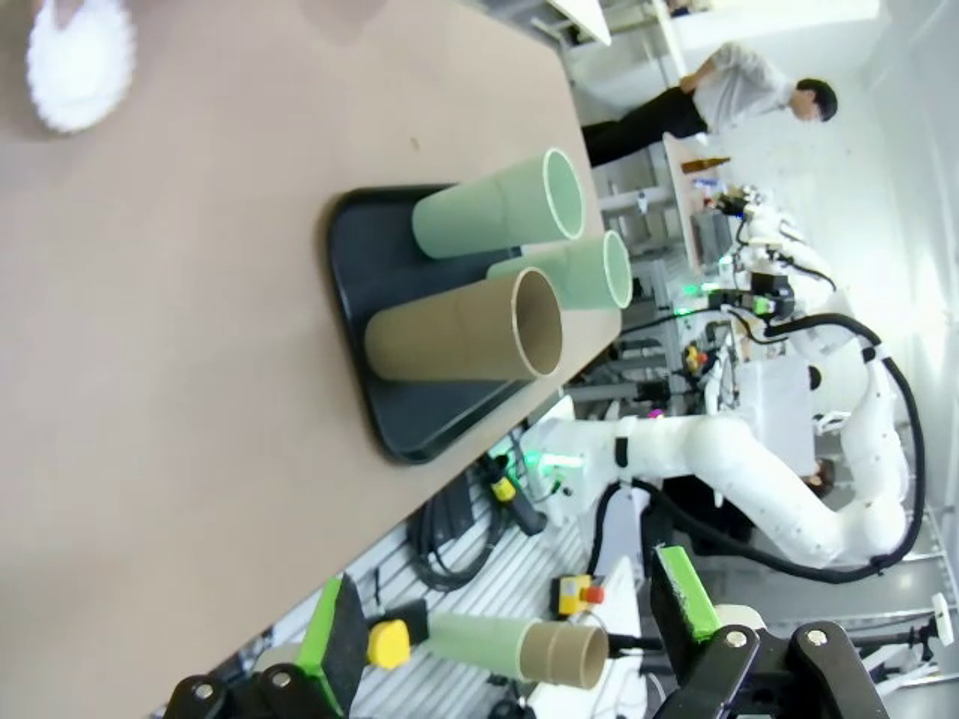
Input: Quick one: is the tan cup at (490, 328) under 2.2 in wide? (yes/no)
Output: no
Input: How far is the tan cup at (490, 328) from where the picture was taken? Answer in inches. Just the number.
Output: 15.4
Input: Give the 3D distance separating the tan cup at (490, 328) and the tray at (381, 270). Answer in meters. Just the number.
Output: 0.163
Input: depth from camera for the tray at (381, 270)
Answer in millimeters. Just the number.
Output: 503
